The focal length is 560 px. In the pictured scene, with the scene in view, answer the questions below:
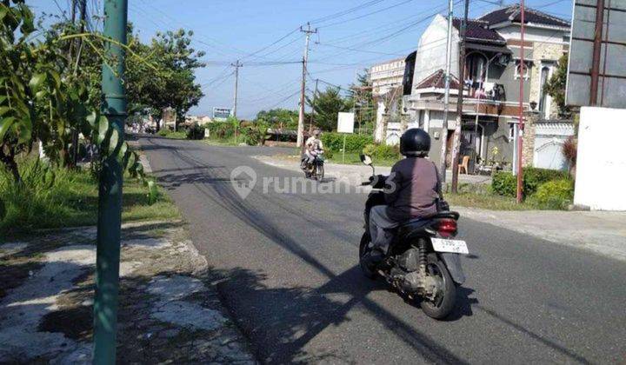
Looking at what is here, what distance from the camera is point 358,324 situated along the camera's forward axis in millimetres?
5027

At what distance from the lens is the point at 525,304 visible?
580cm

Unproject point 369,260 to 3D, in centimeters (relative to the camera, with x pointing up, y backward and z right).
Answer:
(-87, -620, 63)

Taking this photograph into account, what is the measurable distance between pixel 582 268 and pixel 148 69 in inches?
281

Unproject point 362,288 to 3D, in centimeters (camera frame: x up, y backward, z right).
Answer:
(-119, -621, 56)

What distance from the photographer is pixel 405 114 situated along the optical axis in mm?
35562

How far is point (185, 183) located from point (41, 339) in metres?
13.5

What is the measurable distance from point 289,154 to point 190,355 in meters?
36.7

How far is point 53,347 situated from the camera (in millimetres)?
4285

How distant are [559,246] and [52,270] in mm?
8027

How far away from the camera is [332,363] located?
13.6 feet

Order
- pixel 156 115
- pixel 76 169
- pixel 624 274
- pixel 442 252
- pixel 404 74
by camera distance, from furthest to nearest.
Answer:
pixel 156 115 > pixel 404 74 > pixel 76 169 > pixel 624 274 > pixel 442 252

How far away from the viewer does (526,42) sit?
32406 millimetres

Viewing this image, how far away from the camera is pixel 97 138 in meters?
2.10

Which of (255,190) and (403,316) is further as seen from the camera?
(255,190)

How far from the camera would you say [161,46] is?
360cm

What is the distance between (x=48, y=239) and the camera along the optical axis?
8.35 meters

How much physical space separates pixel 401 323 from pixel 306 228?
5079 millimetres

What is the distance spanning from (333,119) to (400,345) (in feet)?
187

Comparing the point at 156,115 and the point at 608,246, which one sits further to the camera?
the point at 156,115

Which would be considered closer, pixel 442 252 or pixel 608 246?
pixel 442 252

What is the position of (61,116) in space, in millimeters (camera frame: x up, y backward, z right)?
(249, -2078, -941)

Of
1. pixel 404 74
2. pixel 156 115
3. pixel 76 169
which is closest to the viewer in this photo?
pixel 76 169
